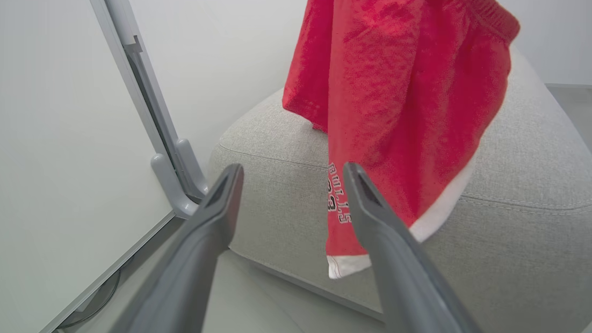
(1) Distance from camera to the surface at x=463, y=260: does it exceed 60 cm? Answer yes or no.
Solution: no
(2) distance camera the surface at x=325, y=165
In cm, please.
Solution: The surface at x=325, y=165 sits about 34.1 cm away.
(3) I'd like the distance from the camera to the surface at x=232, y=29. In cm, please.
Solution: 78.3 cm from the camera.
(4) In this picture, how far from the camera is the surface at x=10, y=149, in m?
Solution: The camera is 0.400 m from the surface at x=10, y=149.
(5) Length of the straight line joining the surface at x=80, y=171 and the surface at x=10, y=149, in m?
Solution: Just about 0.113 m.
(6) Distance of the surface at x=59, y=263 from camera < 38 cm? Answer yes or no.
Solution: no
